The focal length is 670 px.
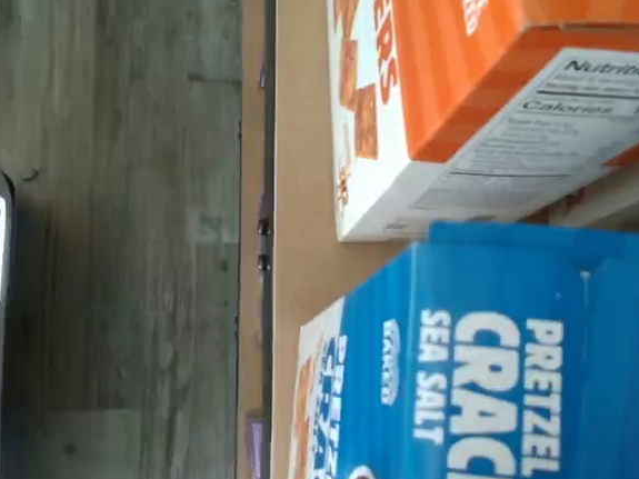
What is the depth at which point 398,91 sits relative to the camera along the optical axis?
0.688 ft

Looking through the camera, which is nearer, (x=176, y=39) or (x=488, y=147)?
(x=488, y=147)

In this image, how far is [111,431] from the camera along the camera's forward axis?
0.974 meters

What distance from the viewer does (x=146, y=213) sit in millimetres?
1047

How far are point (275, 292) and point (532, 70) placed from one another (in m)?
0.200

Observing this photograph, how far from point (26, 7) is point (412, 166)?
1.063 metres

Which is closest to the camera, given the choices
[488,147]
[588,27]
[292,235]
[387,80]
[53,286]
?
[588,27]

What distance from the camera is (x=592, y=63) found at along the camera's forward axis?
0.456 ft

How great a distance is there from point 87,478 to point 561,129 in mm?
947

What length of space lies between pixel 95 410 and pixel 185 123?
45.8 cm

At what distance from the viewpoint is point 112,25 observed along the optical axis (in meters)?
1.102

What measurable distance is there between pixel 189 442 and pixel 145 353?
146mm

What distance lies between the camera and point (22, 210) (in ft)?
3.347

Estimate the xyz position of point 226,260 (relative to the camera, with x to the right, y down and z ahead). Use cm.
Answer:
(-14.6, 3.3, 105.2)

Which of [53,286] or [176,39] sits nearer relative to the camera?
[53,286]

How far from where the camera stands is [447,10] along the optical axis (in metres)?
0.165

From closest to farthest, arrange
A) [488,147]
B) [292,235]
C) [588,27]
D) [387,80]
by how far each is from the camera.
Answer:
[588,27]
[488,147]
[387,80]
[292,235]

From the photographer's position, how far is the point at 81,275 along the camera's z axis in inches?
39.92

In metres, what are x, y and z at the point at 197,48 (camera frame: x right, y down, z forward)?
(-0.199, -0.312, 1.117)

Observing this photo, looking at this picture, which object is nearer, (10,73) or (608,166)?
(608,166)

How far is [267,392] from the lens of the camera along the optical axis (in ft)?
1.119

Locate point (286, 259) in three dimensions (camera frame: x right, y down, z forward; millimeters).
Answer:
(-16, 10, 324)

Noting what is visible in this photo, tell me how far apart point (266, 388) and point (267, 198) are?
0.336 ft
